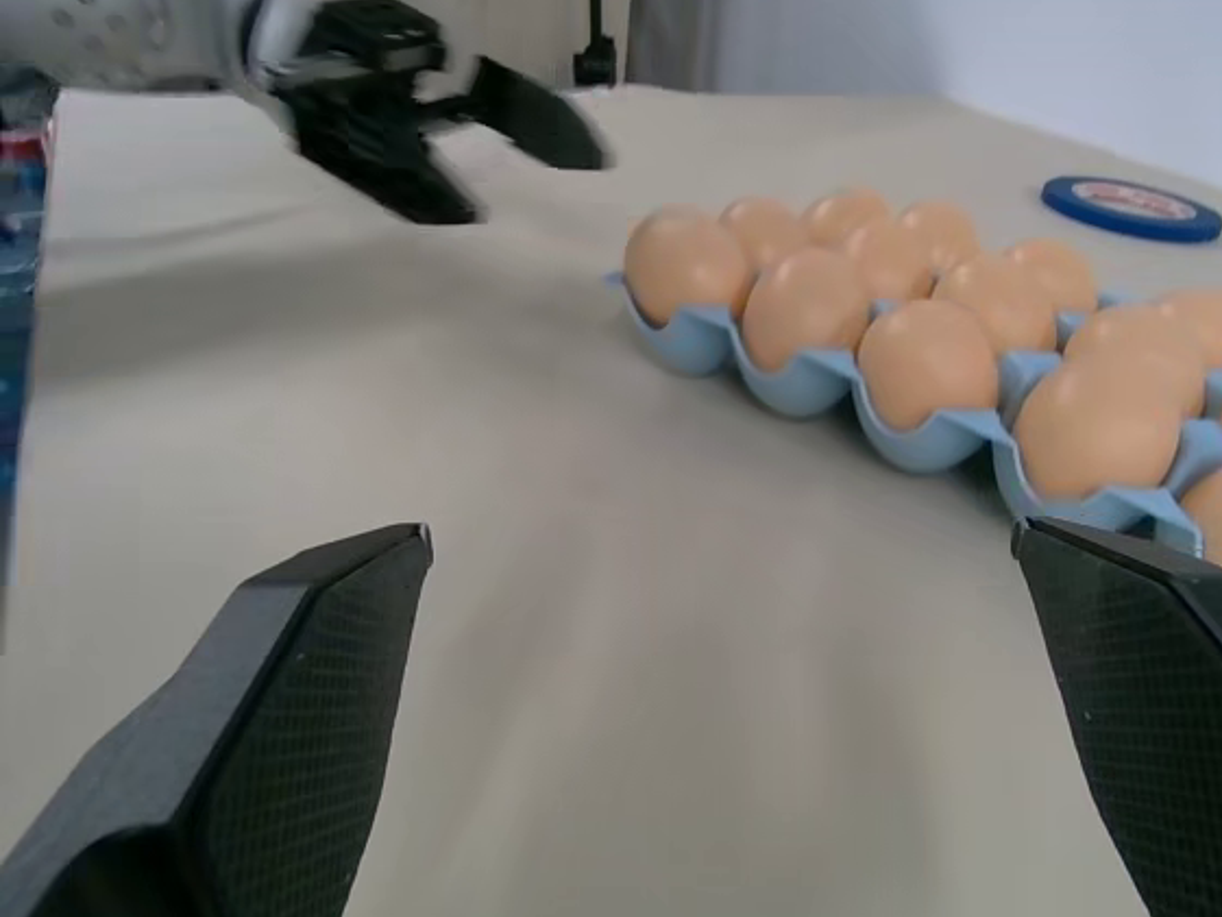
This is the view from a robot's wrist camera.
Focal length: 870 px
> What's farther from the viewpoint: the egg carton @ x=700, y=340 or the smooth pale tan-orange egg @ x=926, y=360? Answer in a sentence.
Seen from the camera, of the egg carton @ x=700, y=340 and the smooth pale tan-orange egg @ x=926, y=360 the further one is the egg carton.
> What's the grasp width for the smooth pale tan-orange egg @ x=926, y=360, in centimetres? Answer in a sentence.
To grasp the smooth pale tan-orange egg @ x=926, y=360, the gripper must open about 3.7 centimetres.
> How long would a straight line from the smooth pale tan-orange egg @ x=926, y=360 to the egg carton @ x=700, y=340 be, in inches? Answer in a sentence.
The vector from the smooth pale tan-orange egg @ x=926, y=360 to the egg carton @ x=700, y=340 has a length of 3.2 inches.
